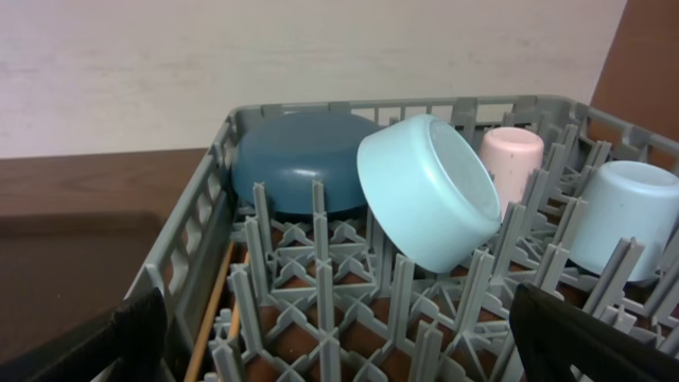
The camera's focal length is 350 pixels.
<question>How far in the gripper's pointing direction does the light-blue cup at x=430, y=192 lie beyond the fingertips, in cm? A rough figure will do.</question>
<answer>12 centimeters</answer>
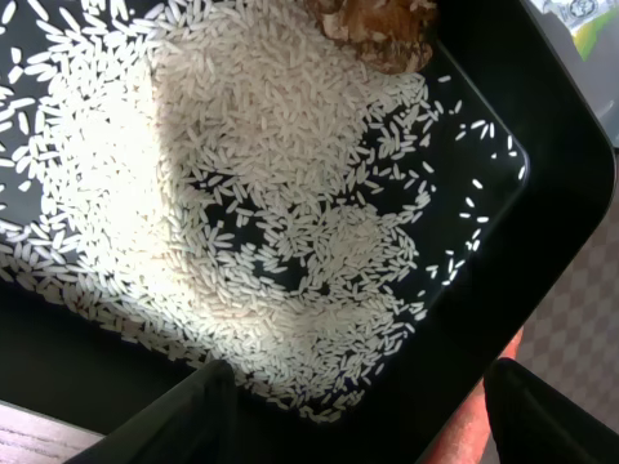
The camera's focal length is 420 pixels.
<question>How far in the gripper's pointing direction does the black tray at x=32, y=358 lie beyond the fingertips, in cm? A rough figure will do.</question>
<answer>2 centimeters</answer>
